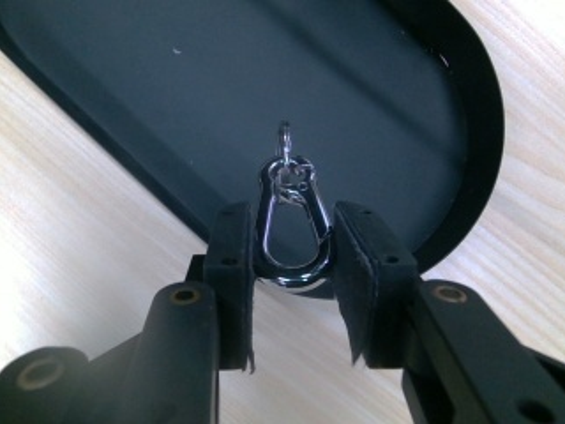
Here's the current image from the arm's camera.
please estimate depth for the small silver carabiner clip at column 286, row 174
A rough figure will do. ~123 millimetres
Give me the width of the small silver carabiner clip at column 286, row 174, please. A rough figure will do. ~19 millimetres
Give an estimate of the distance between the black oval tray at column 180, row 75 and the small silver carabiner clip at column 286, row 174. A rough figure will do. ~111 millimetres
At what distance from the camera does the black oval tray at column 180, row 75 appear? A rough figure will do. ~201 millimetres
